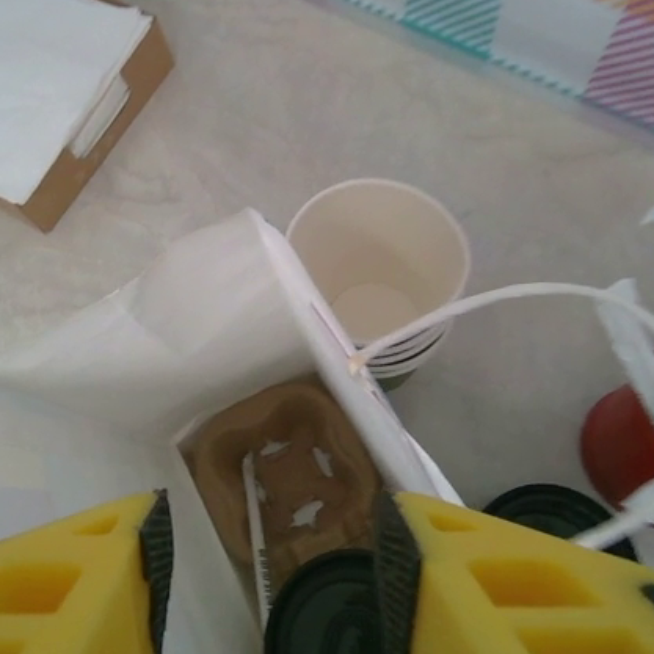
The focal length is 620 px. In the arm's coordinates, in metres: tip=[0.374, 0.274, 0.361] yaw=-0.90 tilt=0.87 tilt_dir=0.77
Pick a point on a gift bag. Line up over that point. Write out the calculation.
Gift bag: at (193, 339)
Where the gripper would land: (325, 546)
Error right in the picture ≈ -0.050 m
Error up in the picture ≈ 0.082 m
Picture right, in the arm's axes = (cos(yaw), sin(yaw)) = (cos(-0.90), sin(-0.90)) = (0.622, -0.783)
Picture up, in the arm's axes = (-sin(yaw), cos(yaw)) = (0.783, 0.622)
Move = error right · picture right + error up · picture up = -0.050 · (0.622, -0.783) + 0.082 · (0.783, 0.622) = (0.033, 0.090) m
New position = tip + move = (0.374, 0.274) + (0.033, 0.090) = (0.407, 0.364) m
Length of the move = √(0.033² + 0.090²) = 0.096 m
Lined up already (within 0.02 m)? 0.096 ≥ 0.02, so no
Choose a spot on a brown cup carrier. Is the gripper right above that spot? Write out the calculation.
Brown cup carrier: at (294, 486)
Where the gripper would land: (325, 546)
Error right in the picture ≈ -0.024 m
Error up in the picture ≈ 0.039 m
Picture right, in the arm's axes = (cos(yaw), sin(yaw)) = (cos(-0.90), sin(-0.90)) = (0.622, -0.783)
Picture up, in the arm's axes = (-sin(yaw), cos(yaw)) = (0.783, 0.622)
Move = error right · picture right + error up · picture up = -0.024 · (0.622, -0.783) + 0.039 · (0.783, 0.622) = (0.016, 0.043) m
New position = tip + move = (0.374, 0.274) + (0.016, 0.043) = (0.390, 0.317) m
Length of the move = √(0.016² + 0.043²) = 0.046 m
Lined up (within 0.02 m)? 0.046 ≥ 0.02, so no
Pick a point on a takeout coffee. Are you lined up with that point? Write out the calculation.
Takeout coffee: at (325, 610)
Where the gripper would land: (325, 546)
Error right in the picture ≈ -0.001 m
Error up in the picture ≈ -0.029 m
Picture right, in the arm's axes = (cos(yaw), sin(yaw)) = (cos(-0.90), sin(-0.90)) = (0.622, -0.783)
Picture up, in the arm's axes = (-sin(yaw), cos(yaw)) = (0.783, 0.622)
Move = error right · picture right + error up · picture up = -0.001 · (0.622, -0.783) + (-0.029) · (0.783, 0.622) = (-0.023, -0.017) m
New position = tip + move = (0.374, 0.274) + (-0.023, -0.017) = (0.351, 0.257) m
Length of the move = √((-0.023)² + (-0.017)²) = 0.029 m
Lined up (within 0.02 m)? 0.029 ≥ 0.02, so no
